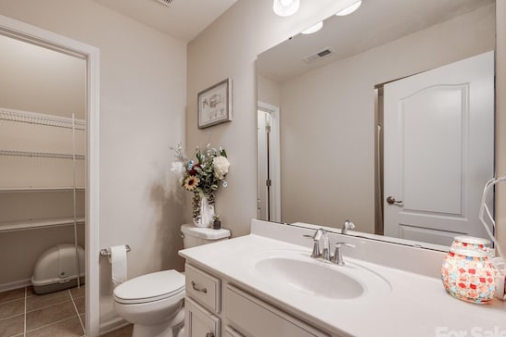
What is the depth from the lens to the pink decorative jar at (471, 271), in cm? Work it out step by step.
Edge pixels: (469, 248), (469, 302)
Real span across the view ≈ 15.0 cm
Span in the image = 302 - 248 = 54 px
Focal length ≈ 230 px
Depth = focal length * real span / span in the image = 230 * 15.0 / 54 = 63.9 cm
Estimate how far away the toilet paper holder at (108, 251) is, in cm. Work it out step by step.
Edge pixels: (99, 253), (130, 248)
Real span across the view ≈ 23.2 cm
Span in the image = sqrt((130 - 99)^2 + (253 - 248)^2) = 31 px
Depth = focal length * real span / span in the image = 230 * 23.2 / 31 = 172.1 cm
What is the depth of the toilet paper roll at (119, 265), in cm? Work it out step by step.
Edge pixels: (117, 245), (117, 285)
Real span across the view ≈ 29.2 cm
Span in the image = 285 - 245 = 40 px
Depth = focal length * real span / span in the image = 230 * 29.2 / 40 = 167.9 cm
